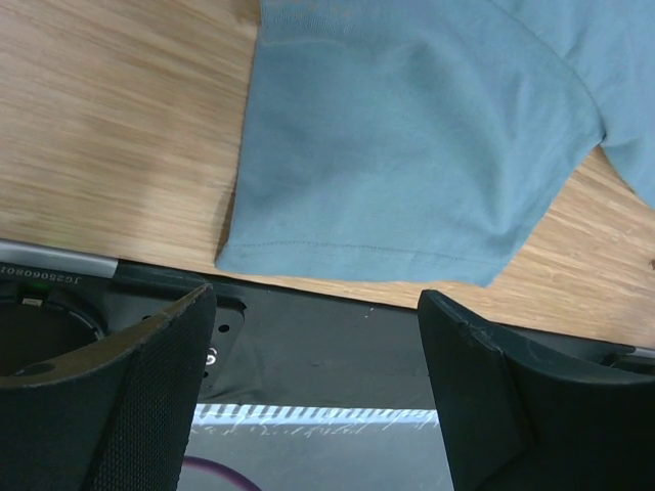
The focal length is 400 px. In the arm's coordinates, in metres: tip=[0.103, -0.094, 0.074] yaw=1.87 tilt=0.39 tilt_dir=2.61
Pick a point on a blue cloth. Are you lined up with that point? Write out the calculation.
Blue cloth: pixel (417, 130)
Going straight down, the gripper lands at: (281, 210)
Gap right in the picture ≈ 0.071 m
Gap up in the picture ≈ 0.034 m
Picture right, in the arm's axes = (cos(yaw), sin(yaw)) = (cos(1.87), sin(1.87)) = (-0.295, 0.956)
Picture up, in the arm's axes = (-sin(yaw), cos(yaw)) = (-0.956, -0.295)
Move = gap right × picture right + gap up × picture up = 0.071 × (-0.295, 0.956) + 0.034 × (-0.956, -0.295) = (-0.053, 0.058) m
Target = tip + move = (0.103, -0.094) + (-0.053, 0.058) = (0.050, -0.036) m
Length of the move = √((-0.053)² + 0.058²) = 0.079 m
Lined up (within 0.02 m)? 0.079 ≥ 0.02, so no
